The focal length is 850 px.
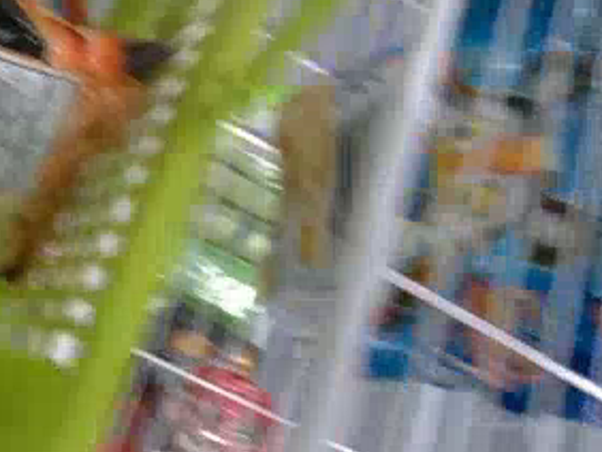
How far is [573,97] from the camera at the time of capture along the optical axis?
1.386 feet

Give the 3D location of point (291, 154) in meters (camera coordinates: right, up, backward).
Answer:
(-0.007, 0.046, -0.539)

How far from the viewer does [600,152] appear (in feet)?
1.334

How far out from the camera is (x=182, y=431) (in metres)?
0.556

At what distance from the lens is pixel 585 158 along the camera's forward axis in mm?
410

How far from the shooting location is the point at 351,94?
0.505 meters

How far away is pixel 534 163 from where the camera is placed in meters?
0.423

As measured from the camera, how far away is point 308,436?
0.718 feet

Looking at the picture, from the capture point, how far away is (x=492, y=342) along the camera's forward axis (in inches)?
16.03
